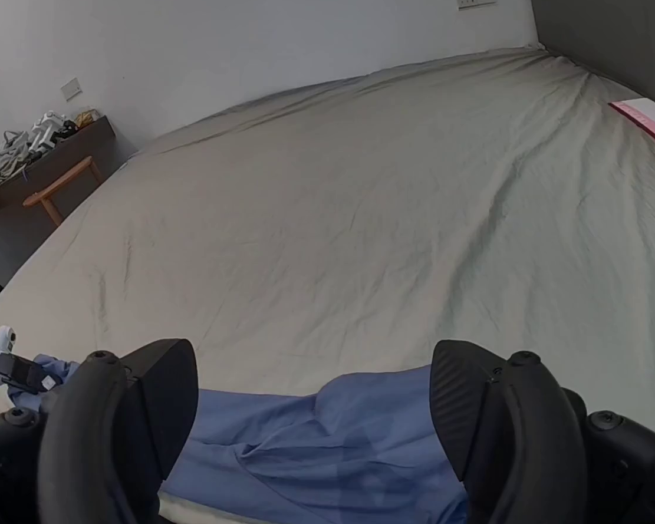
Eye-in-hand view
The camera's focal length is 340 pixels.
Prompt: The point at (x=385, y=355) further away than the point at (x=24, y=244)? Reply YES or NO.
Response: NO

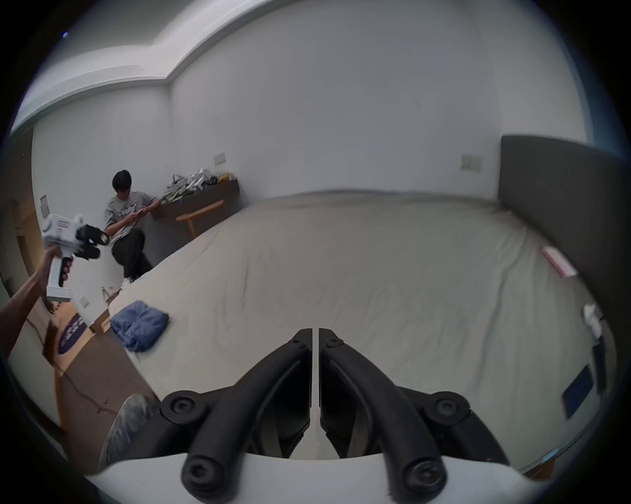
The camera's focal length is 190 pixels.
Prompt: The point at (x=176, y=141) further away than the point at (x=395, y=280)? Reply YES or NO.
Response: YES

